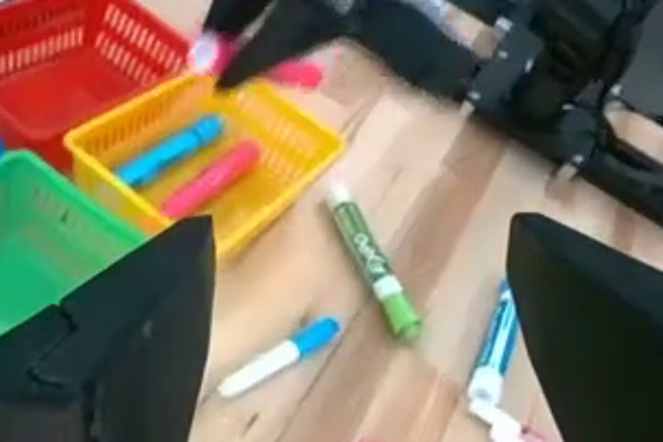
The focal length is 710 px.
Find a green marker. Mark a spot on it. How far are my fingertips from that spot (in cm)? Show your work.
Where the fingertips would meet: at (370, 251), depth ≈ 11.0 cm
Green marker: at (370, 263), depth ≈ 46.6 cm
Forward = object depth − fingertip depth = 46.6 − 11.0 = 35.6 cm
Right of the fingertips ≈ 3.3 cm
Down from the fingertips ≈ 7.0 cm
Distance = √(forward² + right² + down²) = √(35.6² + 3.3² + 7.0²) = 36.4 cm
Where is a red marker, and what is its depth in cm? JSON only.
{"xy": [213, 180], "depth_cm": 46.7}
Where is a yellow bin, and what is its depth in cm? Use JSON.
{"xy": [254, 173], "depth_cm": 50.9}
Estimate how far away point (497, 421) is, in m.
0.41
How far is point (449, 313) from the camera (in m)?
0.48
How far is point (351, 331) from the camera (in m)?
0.44
